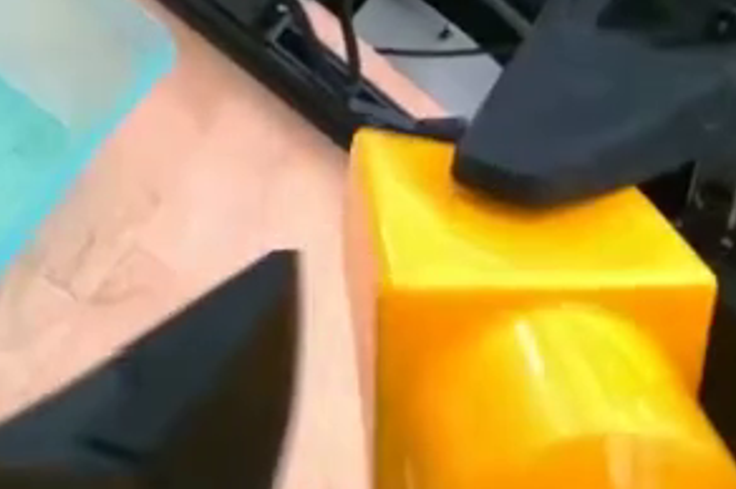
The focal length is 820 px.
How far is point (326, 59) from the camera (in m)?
0.569
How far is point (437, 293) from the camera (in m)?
0.076
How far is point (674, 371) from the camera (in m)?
0.080
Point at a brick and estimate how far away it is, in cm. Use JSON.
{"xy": [533, 351], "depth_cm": 7.4}
